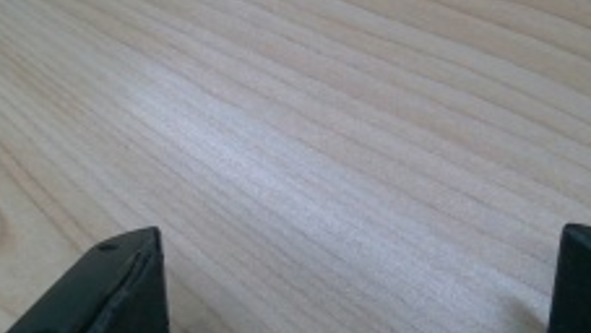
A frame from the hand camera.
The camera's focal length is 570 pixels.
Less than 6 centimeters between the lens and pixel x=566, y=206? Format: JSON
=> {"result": false}
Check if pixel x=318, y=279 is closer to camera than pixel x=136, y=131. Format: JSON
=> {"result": true}
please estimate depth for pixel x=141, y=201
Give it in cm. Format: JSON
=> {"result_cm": 12.1}
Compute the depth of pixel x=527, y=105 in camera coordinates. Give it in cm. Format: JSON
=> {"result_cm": 13.5}
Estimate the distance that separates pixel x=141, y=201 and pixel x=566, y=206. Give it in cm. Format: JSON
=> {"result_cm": 9.0}
